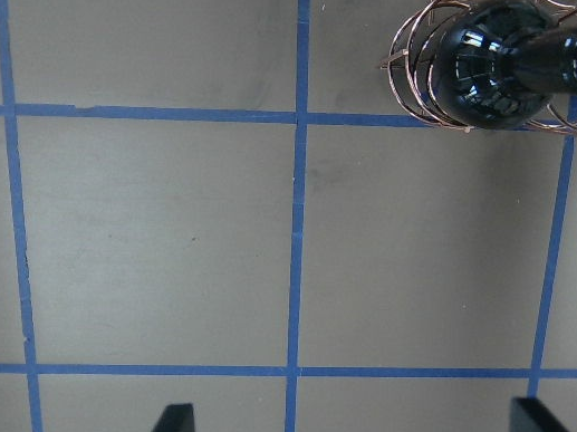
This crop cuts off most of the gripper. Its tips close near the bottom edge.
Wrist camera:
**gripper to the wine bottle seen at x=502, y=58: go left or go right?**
right

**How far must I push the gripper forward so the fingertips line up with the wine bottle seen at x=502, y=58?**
approx. 0.110 meters

